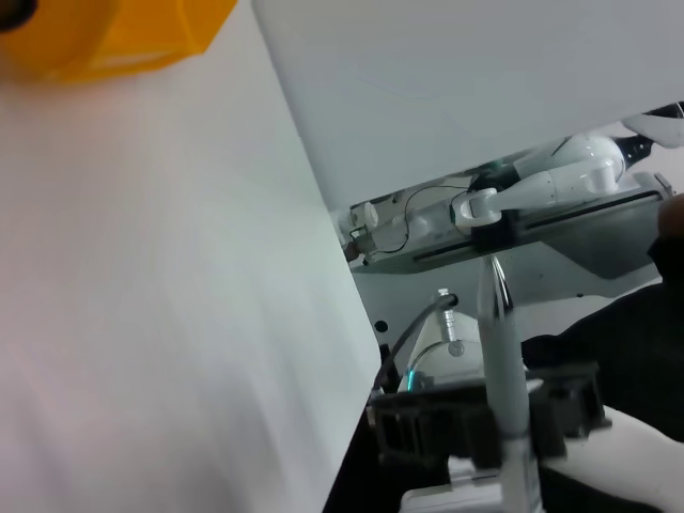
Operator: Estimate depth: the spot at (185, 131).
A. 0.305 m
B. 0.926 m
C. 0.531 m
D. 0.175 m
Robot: C
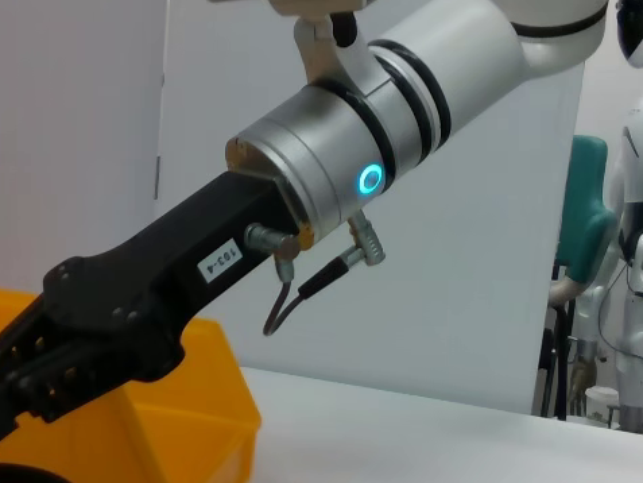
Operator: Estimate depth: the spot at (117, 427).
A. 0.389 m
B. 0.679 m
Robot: A
